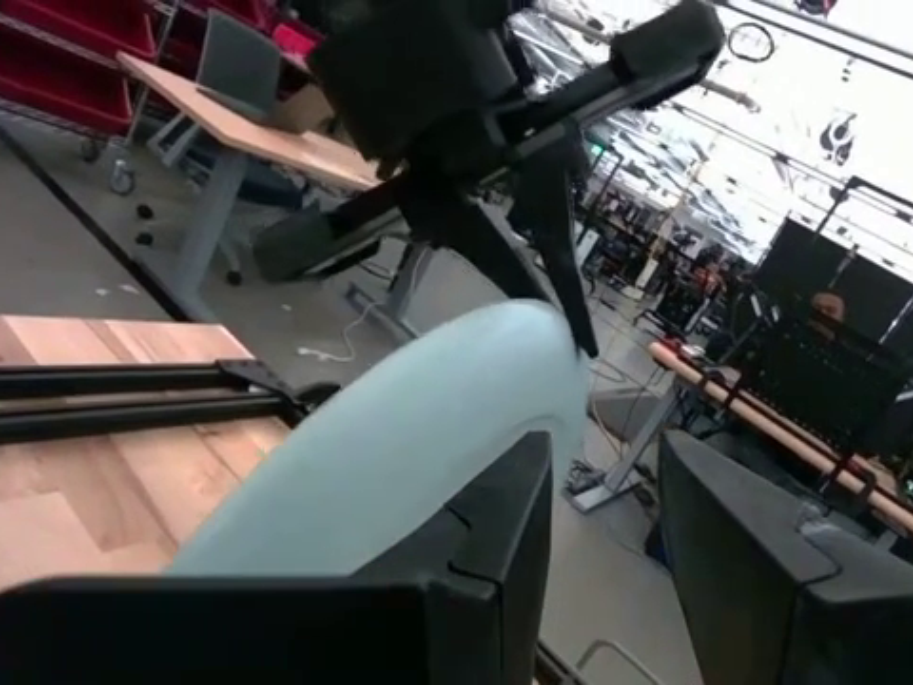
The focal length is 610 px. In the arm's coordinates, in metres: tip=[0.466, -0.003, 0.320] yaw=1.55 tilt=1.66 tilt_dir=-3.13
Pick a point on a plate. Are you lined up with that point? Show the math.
Plate: at (407, 438)
Going straight down, the gripper lands: below the image
Gap right in the image ≈ -0.033 m
Gap up in the image ≈ 0.035 m
Image right, in the arm's axes = (cos(yaw), sin(yaw)) = (cos(1.55), sin(1.55)) = (0.021, 1.000)
Image up, in the arm's axes = (-sin(yaw), cos(yaw)) = (-1.000, 0.021)
Move = gap right × image right + gap up × image up = -0.033 × (0.021, 1.000) + 0.035 × (-1.000, 0.021) = (-0.036, -0.032) m
Target = tip + move = (0.466, -0.003) + (-0.036, -0.032) = (0.430, -0.035) m
Length of the move = √((-0.036)² + (-0.032)²) = 0.048 m
Lined up (within 0.02 m)? 0.048 ≥ 0.02, so no
